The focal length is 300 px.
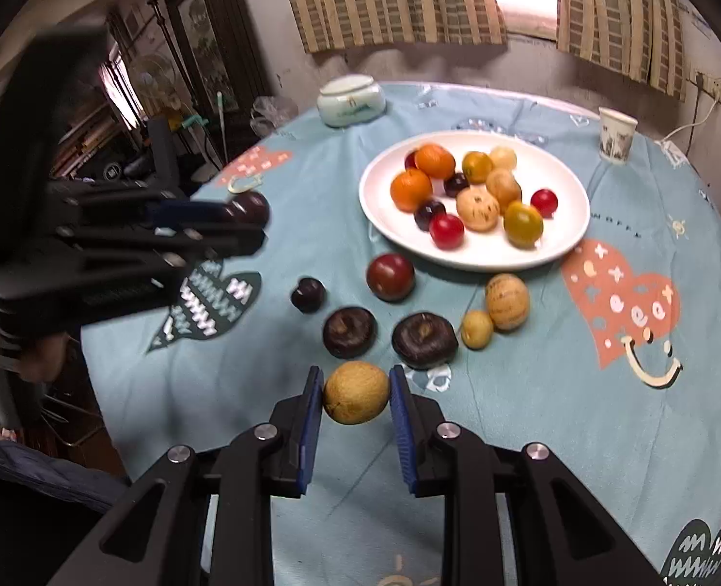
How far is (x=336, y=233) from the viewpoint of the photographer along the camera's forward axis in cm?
32.1

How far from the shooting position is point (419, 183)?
285 millimetres

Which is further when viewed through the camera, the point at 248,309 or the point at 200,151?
the point at 200,151

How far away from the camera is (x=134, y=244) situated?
8.8 cm

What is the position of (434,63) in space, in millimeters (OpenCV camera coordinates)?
(295, -913, 901)

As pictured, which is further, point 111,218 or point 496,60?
point 496,60

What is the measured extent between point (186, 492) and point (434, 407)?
8.0 cm

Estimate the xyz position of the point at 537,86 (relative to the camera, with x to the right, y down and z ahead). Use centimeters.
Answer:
(64.0, -75.2, 74.2)

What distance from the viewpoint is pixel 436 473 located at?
65 mm

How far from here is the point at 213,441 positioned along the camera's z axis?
0.203m

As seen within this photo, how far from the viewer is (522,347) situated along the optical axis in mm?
204

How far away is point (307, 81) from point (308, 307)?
1527 mm

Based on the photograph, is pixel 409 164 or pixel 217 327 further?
pixel 409 164

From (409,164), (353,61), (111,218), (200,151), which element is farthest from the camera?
(200,151)

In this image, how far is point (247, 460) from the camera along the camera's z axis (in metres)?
0.064

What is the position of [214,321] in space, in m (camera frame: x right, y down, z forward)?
(-0.152, 0.029, 0.284)

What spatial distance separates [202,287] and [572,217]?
41.9cm

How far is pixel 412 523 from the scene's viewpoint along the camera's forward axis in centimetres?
14.7

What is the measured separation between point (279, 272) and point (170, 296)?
21.2 centimetres

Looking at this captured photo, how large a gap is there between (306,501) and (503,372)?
16.9 centimetres

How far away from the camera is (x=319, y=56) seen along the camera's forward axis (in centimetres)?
110.5

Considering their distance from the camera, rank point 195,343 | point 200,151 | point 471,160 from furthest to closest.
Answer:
point 200,151 > point 471,160 > point 195,343

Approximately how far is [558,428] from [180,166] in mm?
3153
